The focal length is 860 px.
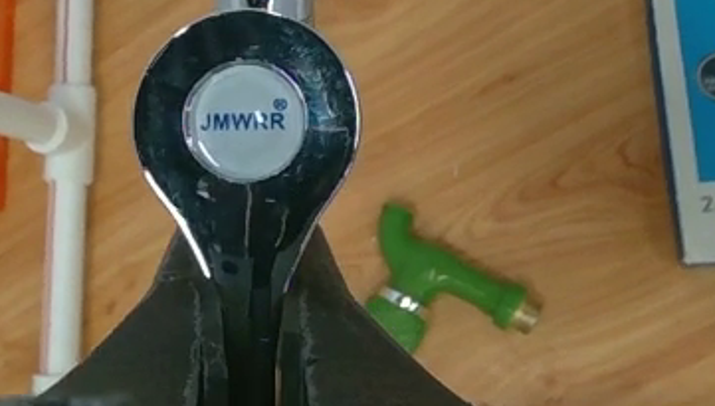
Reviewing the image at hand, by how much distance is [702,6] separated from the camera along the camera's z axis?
466 millimetres

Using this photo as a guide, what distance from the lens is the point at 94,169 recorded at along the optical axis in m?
0.586

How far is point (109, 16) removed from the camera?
59.6 centimetres

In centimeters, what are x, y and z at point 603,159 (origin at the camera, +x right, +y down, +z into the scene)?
(13.7, -2.6, 50.2)

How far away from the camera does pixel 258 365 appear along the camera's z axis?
87 millimetres

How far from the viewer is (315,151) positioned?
0.365ft

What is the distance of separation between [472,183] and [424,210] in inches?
1.29

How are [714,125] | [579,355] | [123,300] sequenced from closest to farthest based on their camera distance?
1. [714,125]
2. [579,355]
3. [123,300]

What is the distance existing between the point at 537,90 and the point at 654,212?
3.71 inches

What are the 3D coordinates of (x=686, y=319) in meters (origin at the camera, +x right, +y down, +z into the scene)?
(0.174, 0.061, 0.484)

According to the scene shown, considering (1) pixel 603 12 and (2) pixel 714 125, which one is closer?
(2) pixel 714 125

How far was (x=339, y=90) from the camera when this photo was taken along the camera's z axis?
11.2 centimetres

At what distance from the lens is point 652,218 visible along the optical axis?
19.39 inches

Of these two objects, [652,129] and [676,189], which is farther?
[652,129]

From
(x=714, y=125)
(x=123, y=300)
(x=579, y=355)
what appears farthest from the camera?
(x=123, y=300)

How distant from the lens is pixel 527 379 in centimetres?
50.2

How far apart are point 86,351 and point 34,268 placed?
0.237 ft

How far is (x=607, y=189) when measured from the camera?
1.639 feet

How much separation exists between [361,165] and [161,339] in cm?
44.8

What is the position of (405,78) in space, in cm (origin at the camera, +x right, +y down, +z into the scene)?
(2.8, -7.8, 53.5)
